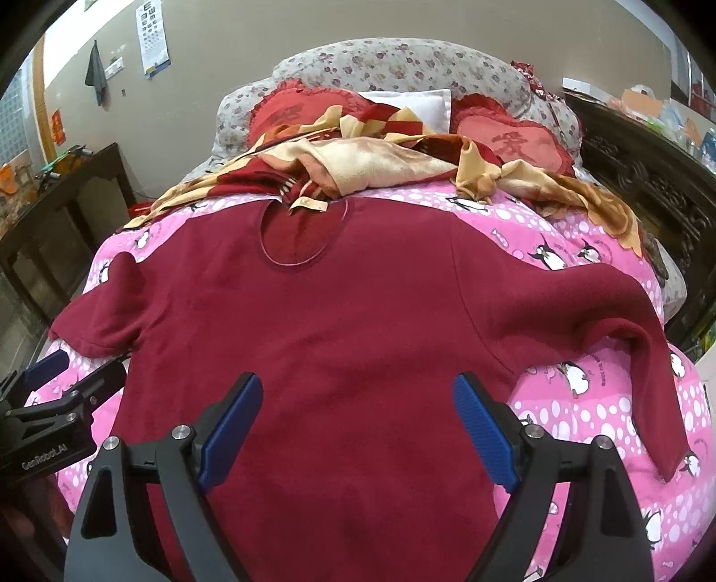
Question: Which lies at the greater depth: the pink penguin quilt seen at column 582, row 403 or point column 404, row 137? Answer in a sentence.
Answer: Comparing how far the pink penguin quilt seen at column 582, row 403 and point column 404, row 137 are from the camera, the farther is point column 404, row 137.

Question: Tell me how far into the scene point column 330, row 190 sits, measured from the camera. Answer in a sentence.
Answer: The distance from the camera to point column 330, row 190 is 305 millimetres.

Question: By what amount is point column 201, row 150 deeper than point column 496, row 376? Answer in a sentence.
Answer: Seen from the camera, point column 201, row 150 lies further off than point column 496, row 376 by about 910 millimetres.

Question: Report the depth value at point column 573, row 400. Answer in a sentence.
Answer: Point column 573, row 400 lies at roughly 189 millimetres from the camera.

Question: Guess how far point column 441, row 203 is from the lens. Tell me briefly.
Answer: Point column 441, row 203 sits 299 millimetres from the camera.

Question: So how far away from us is point column 338, row 395 in this picture? Answer in a sentence.
Answer: The camera is separated from point column 338, row 395 by 197 millimetres.

Question: Estimate the true distance between point column 404, row 137 and point column 338, row 395. Answer in a sentence.
Answer: The Euclidean distance from point column 404, row 137 to point column 338, row 395 measures 383 millimetres.

Question: Estimate the distance that separates point column 496, row 376 and the pink penguin quilt seen at column 582, row 403. Answer in a sentence.
Answer: Between point column 496, row 376 and the pink penguin quilt seen at column 582, row 403, the distance is 117 millimetres.

